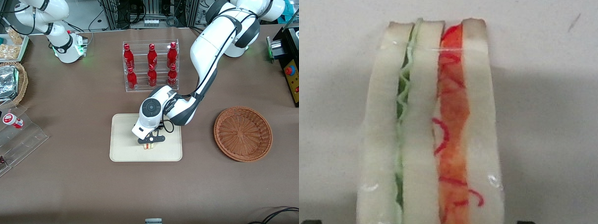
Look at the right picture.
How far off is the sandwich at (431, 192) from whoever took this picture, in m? 0.12 meters
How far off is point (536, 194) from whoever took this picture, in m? 0.20 meters
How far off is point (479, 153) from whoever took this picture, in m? 0.13 meters
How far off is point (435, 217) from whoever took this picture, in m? 0.12 meters
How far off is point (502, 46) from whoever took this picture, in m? 0.18 meters
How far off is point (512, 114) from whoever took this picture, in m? 0.19 meters
